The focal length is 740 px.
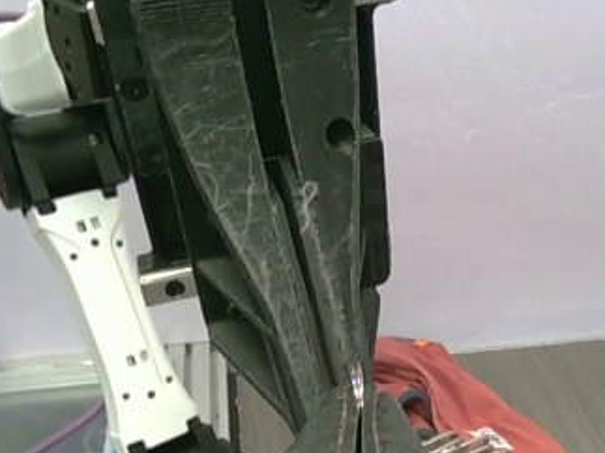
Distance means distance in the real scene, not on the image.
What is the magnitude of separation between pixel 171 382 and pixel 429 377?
0.908 ft

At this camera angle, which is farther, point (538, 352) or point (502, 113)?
point (538, 352)

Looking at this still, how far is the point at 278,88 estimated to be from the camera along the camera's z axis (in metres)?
0.186

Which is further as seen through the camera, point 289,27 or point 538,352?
point 538,352

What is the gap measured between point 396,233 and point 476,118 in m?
0.159

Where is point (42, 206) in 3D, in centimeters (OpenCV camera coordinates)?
(-18.1, -1.2, 53.6)

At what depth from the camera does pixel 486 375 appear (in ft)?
2.755

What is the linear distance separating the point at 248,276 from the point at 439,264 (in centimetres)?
73.5

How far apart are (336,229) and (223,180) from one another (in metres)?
0.029

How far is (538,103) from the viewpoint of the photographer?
0.807m

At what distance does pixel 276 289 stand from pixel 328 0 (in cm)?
7.0

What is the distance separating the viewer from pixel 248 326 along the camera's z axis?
0.212m

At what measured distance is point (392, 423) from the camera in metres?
0.117

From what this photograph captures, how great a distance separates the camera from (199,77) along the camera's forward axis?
18.0cm

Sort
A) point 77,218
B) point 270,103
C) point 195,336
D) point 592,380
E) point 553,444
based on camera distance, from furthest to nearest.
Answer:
point 195,336
point 592,380
point 553,444
point 77,218
point 270,103

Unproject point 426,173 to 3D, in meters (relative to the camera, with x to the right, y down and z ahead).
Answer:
(0.140, -0.059, 0.832)

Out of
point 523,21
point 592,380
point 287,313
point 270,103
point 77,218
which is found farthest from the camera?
point 592,380

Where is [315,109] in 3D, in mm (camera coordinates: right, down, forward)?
(4, -28, 183)

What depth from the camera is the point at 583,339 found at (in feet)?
2.933

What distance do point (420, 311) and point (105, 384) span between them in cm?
46.9

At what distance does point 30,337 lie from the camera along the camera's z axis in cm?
86.6

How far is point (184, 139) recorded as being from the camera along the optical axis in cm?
17.9

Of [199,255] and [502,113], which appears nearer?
[199,255]
